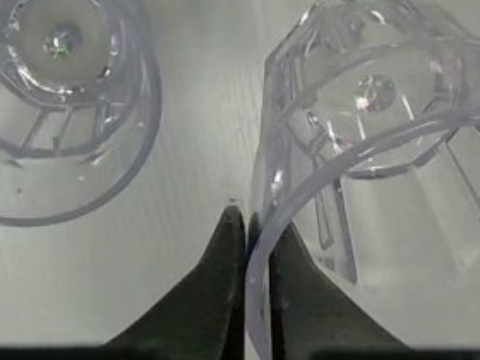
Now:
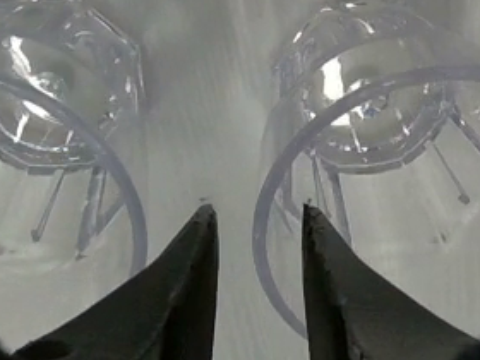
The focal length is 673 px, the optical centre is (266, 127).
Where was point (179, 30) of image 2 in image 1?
out of view
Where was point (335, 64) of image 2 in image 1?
moved
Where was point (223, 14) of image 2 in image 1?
out of view
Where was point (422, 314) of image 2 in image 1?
on the gripper
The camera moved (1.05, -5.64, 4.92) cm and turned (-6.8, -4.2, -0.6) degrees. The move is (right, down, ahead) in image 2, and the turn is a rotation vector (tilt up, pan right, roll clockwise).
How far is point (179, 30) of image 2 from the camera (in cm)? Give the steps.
Match in image 1: out of view, so can't triangulate
Depth by eye ≈ 22.1 cm
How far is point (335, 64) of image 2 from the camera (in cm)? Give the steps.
Match in image 1: it moved, so can't triangulate
Depth by eye ≈ 22.7 cm
